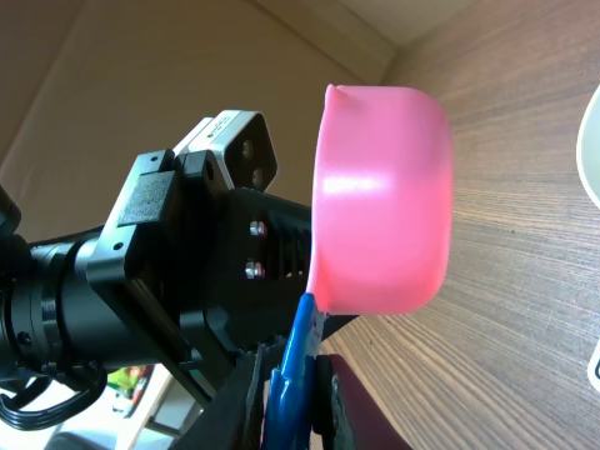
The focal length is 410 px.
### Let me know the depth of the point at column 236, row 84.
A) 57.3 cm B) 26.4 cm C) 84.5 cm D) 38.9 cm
C)

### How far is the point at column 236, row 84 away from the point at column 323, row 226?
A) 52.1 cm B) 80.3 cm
B)

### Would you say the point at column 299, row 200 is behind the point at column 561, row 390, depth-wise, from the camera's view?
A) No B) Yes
B)

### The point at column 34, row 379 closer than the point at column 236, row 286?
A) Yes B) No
B)

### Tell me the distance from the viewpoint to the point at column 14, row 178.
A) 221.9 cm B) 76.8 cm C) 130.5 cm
B)

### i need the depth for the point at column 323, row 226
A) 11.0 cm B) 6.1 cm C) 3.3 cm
A)

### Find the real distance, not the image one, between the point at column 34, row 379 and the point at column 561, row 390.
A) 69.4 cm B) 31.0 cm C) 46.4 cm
B)

